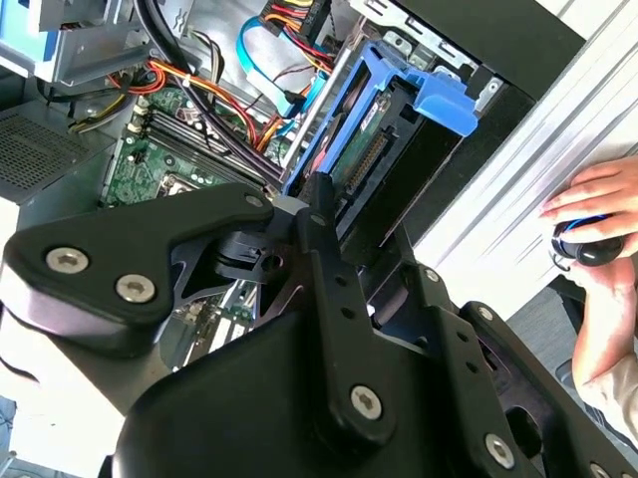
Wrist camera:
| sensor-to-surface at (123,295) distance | 66 millimeters |
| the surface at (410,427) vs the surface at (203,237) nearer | The surface at (410,427) |
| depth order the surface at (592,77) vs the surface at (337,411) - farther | The surface at (592,77) |
